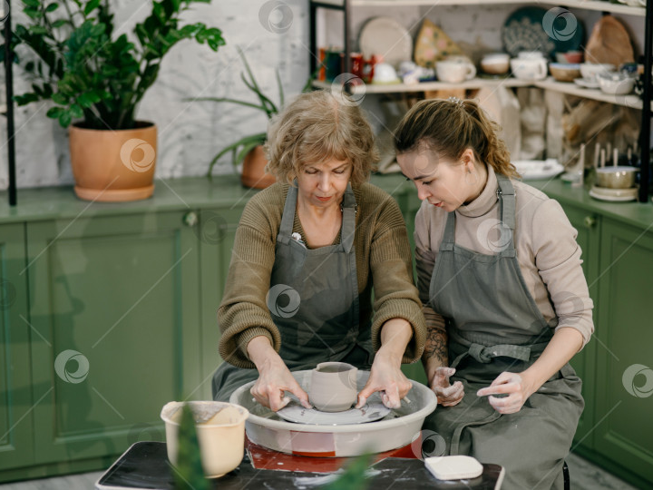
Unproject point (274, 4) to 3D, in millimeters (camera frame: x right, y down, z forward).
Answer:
(-199, -917, 3726)

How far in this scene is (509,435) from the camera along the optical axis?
6.73 feet

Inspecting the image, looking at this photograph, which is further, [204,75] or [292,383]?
[204,75]

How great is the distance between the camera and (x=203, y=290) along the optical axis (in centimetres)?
340

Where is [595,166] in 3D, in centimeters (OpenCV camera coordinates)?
(96, -28, 348)

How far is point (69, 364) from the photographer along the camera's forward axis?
10.8 ft

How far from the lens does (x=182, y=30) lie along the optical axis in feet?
10.4

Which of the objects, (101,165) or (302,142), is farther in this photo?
(101,165)

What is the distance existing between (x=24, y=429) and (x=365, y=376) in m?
1.64

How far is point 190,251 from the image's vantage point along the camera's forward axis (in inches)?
132

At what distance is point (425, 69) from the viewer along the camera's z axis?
12.5 feet

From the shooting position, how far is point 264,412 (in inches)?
79.9

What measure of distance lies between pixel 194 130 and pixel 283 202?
5.05 feet

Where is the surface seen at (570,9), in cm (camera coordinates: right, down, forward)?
(98, -94, 390)

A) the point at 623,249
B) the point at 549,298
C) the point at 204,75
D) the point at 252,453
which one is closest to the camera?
the point at 252,453

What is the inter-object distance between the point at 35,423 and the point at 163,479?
5.83 feet

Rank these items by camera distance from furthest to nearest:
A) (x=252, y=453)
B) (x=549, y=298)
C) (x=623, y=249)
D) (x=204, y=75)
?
1. (x=204, y=75)
2. (x=623, y=249)
3. (x=549, y=298)
4. (x=252, y=453)

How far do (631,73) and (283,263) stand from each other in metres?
1.72

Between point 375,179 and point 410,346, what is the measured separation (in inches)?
64.5

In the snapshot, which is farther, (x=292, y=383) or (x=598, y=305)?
(x=598, y=305)

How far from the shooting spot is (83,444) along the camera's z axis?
337cm

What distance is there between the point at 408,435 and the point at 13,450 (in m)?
1.88

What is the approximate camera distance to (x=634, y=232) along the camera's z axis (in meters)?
3.03
